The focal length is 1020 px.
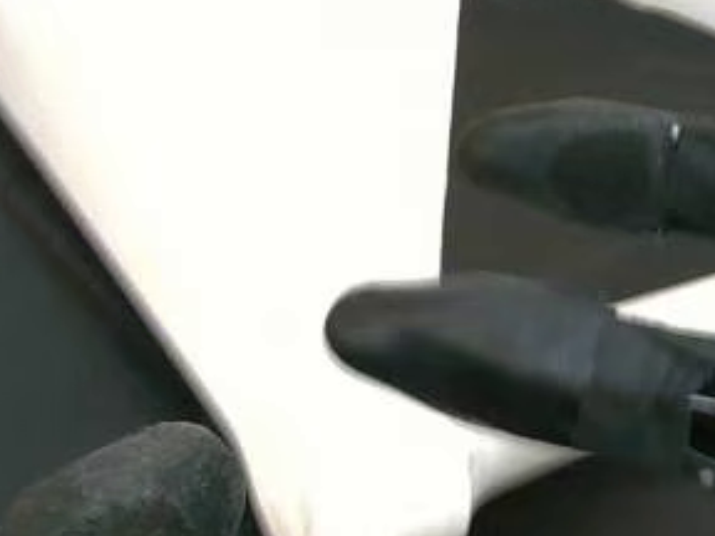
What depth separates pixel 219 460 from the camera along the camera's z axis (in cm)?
10.1

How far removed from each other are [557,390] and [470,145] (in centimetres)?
8.6

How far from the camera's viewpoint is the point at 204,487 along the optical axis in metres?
0.09

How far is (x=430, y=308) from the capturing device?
17.2 centimetres

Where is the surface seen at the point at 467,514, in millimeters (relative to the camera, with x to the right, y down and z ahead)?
(33, 74, 299)

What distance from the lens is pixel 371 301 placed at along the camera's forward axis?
0.18 m

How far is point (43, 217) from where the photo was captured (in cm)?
54.1

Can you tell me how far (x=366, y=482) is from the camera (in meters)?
0.28

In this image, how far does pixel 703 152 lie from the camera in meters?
0.21

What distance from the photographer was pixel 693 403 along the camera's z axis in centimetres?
15.7

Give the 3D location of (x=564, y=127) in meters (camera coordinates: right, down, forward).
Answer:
(0.046, -0.031, 0.221)

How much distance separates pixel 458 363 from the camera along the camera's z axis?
0.552 feet

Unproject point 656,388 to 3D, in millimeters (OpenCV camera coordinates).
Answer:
(48, 19, 158)
